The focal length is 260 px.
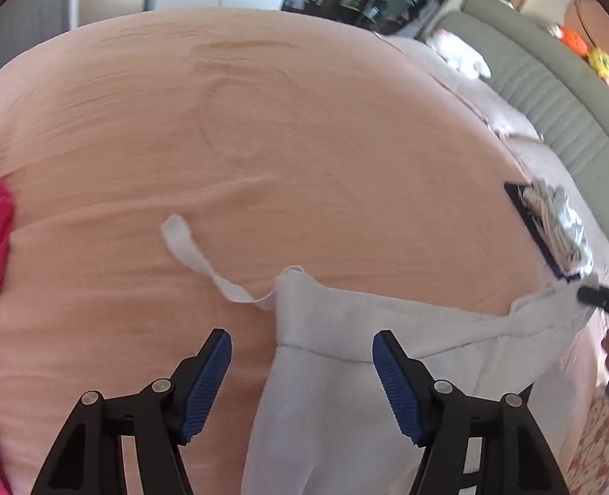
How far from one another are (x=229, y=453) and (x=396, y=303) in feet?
0.456

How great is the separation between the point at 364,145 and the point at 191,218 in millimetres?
196

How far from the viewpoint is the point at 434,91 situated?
0.545 m

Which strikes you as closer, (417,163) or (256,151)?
(256,151)

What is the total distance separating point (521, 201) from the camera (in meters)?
0.341

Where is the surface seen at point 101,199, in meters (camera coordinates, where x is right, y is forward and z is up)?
(-0.146, 0.147, 0.038)

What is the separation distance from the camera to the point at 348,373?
0.137m

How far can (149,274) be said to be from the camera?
0.134m

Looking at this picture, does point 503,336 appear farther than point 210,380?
Yes

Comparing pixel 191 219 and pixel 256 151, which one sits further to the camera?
pixel 256 151

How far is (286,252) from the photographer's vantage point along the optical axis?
16.8 cm

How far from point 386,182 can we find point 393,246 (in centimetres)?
7.5

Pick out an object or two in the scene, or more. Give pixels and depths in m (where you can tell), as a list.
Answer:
- pale white-blue garment [369,357]
- grey padded headboard [562,100]
- pink bed [305,143]: 0.236 m

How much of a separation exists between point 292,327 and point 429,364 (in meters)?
0.102

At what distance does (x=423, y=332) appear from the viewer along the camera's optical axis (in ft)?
0.541

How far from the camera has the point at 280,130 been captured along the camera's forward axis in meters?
0.236

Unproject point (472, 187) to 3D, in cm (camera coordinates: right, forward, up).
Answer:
(23.4, 30.9, 8.7)

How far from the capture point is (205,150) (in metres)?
0.196
